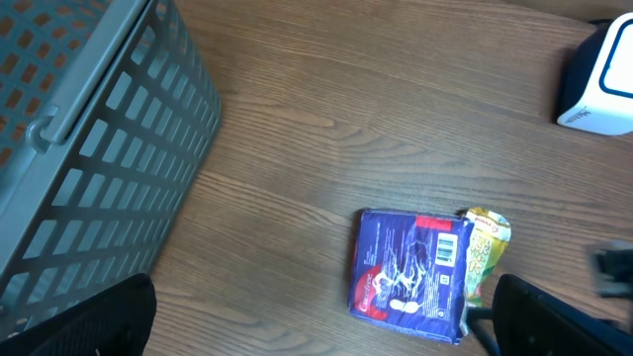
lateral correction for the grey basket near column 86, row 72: left
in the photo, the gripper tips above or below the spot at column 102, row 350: above
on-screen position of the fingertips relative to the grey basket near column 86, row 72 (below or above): below
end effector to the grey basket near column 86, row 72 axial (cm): 12
